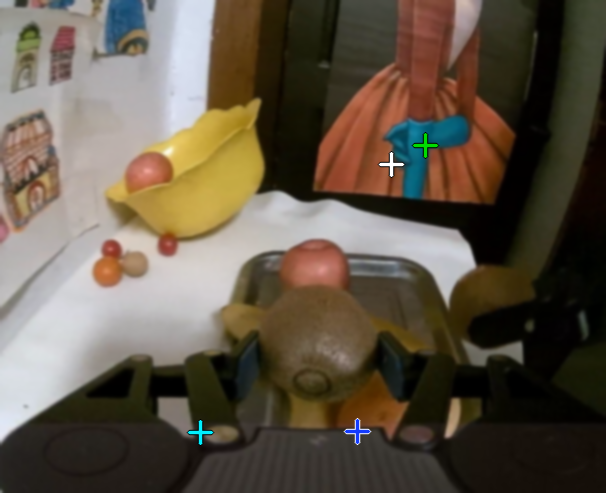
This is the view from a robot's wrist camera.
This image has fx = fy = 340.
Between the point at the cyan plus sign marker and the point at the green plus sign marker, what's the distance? About 85.8cm
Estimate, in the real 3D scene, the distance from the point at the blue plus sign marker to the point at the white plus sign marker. About 81.3cm
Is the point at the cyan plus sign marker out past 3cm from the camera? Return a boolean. True
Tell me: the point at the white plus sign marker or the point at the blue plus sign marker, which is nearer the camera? The point at the blue plus sign marker
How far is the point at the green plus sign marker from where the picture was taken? About 79.0cm
